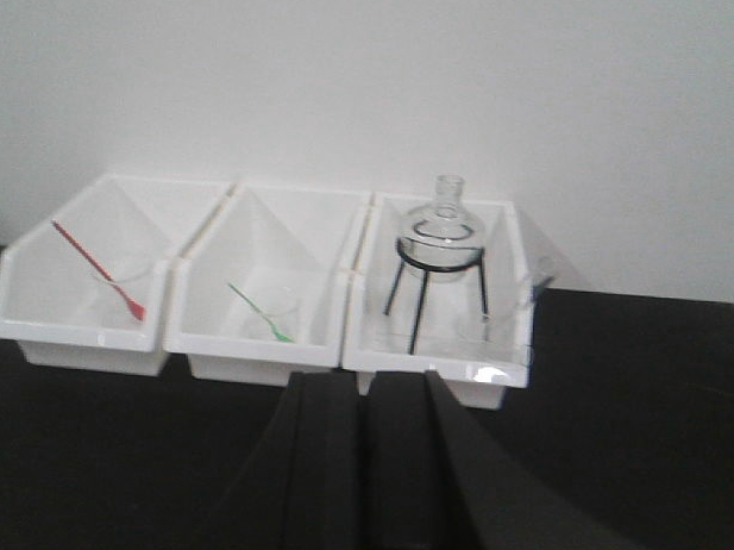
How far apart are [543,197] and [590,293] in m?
0.14

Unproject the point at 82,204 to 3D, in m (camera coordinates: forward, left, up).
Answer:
(0.618, 0.299, 0.075)

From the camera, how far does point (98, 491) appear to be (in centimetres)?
45.5

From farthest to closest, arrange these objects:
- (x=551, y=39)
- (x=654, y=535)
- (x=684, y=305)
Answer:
1. (x=684, y=305)
2. (x=551, y=39)
3. (x=654, y=535)

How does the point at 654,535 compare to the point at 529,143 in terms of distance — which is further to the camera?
the point at 529,143

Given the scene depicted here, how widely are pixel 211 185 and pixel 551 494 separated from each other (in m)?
0.64

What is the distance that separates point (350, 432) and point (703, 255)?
68.9 cm

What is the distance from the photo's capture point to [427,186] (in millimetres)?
653

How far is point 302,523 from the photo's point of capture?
0.07m

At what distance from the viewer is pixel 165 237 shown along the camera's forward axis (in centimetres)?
69.9

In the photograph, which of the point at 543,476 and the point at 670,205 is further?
the point at 670,205

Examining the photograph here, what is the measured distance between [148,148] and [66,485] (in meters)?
0.36

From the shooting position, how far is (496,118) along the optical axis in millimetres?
602

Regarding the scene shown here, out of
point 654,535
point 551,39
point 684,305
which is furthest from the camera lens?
point 684,305

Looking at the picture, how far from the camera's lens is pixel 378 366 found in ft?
1.64

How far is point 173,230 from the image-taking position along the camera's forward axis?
0.70 meters

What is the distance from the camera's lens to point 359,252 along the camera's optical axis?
0.55 metres

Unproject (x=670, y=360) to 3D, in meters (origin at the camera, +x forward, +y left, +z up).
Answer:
(0.609, -0.310, -0.087)

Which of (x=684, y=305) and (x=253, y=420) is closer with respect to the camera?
(x=253, y=420)

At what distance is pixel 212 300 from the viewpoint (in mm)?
572

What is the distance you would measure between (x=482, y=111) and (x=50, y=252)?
0.45 metres

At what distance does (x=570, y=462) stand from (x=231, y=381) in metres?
0.31

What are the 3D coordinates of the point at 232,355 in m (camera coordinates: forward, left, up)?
(0.506, 0.115, -0.069)
